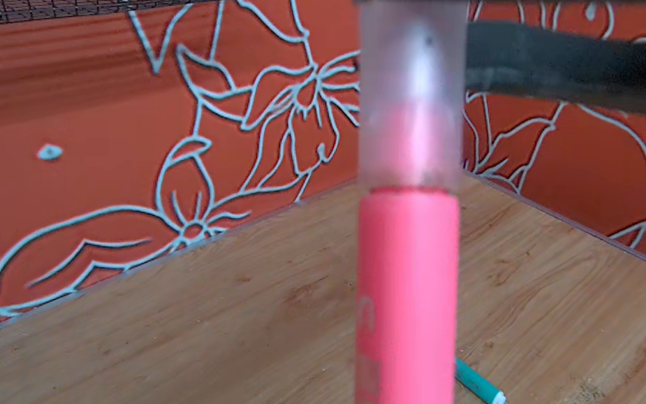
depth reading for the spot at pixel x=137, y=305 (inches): 20.5
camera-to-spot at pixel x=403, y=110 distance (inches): 2.5
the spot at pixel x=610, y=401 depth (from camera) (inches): 14.7
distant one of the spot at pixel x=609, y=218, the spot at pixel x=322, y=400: spot at pixel x=609, y=218
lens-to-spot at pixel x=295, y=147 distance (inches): 27.2
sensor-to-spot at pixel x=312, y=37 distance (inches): 25.6
